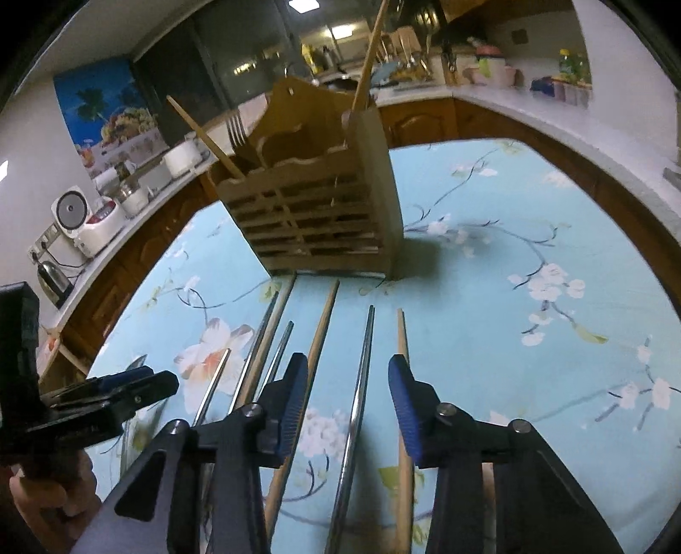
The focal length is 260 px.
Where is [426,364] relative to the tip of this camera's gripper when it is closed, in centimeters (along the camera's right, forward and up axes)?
(5.0, 2.8, -0.9)

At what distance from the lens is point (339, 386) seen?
6.55 inches

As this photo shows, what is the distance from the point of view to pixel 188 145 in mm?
1332

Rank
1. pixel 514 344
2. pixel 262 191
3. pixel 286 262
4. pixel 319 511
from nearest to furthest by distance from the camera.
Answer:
pixel 319 511 < pixel 514 344 < pixel 262 191 < pixel 286 262

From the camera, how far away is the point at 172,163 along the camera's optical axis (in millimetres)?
1324

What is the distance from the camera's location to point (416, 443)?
7.0 cm

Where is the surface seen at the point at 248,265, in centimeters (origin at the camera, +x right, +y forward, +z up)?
(-12.1, 31.2, 3.4)

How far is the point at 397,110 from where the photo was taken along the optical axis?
3.089ft

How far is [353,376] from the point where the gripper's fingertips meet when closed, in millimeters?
44

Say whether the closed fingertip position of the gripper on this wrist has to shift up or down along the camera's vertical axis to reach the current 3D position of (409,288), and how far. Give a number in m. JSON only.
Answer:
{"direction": "up", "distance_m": 0.040}

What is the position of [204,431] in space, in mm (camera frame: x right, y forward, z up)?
(-48, 71, -47)

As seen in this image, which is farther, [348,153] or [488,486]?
[348,153]

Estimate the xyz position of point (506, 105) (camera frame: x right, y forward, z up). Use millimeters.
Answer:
(407, 442, 473)

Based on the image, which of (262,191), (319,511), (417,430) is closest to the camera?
(417,430)

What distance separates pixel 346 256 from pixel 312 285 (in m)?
0.047

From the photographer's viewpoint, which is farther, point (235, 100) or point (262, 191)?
point (235, 100)

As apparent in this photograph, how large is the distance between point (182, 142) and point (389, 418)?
246.9cm

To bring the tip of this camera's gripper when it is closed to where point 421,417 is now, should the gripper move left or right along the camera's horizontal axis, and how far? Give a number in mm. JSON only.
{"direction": "right", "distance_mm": 23}

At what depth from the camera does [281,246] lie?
23.9 centimetres

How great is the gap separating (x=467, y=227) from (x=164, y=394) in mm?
300

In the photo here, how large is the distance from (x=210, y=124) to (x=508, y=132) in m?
1.965

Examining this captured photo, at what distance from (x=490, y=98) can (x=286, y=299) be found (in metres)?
0.864

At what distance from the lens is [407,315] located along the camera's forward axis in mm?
189

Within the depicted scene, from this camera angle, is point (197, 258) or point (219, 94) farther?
point (219, 94)

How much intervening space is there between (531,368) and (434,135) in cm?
119.9

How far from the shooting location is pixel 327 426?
14.8 cm

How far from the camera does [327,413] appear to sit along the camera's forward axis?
155mm
